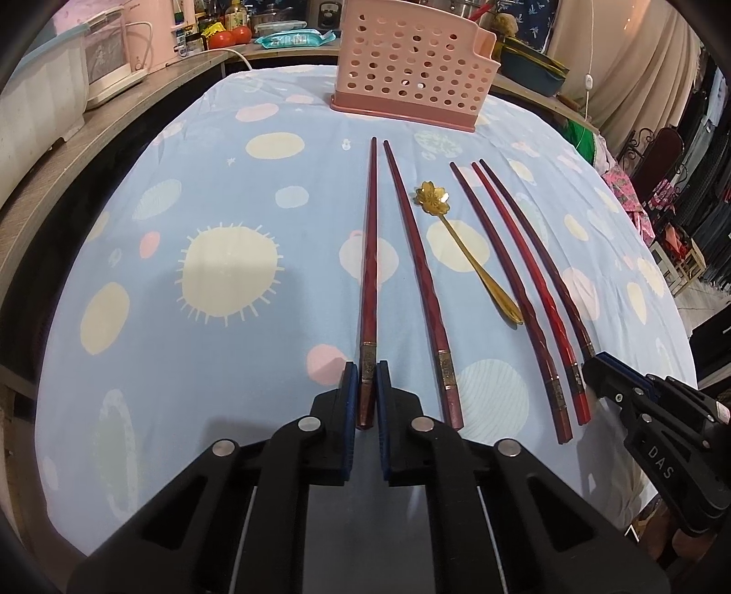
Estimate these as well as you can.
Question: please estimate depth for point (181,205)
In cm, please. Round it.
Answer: 17

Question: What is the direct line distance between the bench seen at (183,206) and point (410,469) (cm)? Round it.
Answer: 21

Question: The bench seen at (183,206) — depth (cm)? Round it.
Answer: 17

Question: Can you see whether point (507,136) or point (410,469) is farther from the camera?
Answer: point (507,136)

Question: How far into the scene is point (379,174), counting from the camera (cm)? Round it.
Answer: 21

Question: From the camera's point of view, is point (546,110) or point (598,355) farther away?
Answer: point (546,110)

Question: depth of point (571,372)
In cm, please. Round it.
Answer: 14

